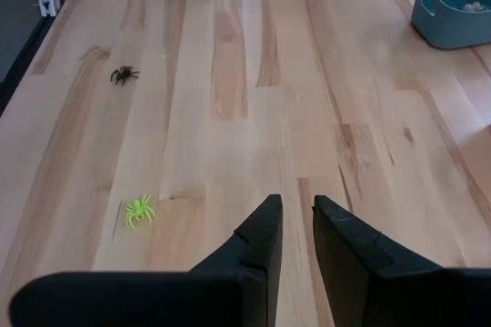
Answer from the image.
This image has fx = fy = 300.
how far should the hand go to the side and up or down to be in front of the small black spider at (123, 74)
Answer: left 199 millimeters, then up 30 millimeters
Distance, please: fingertips to the yellow-green spider at (138, 210).
Answer: 208 millimeters
how far in front of the tool tip is the small black spider at (123, 74), along the approach
Answer: 284 millimeters
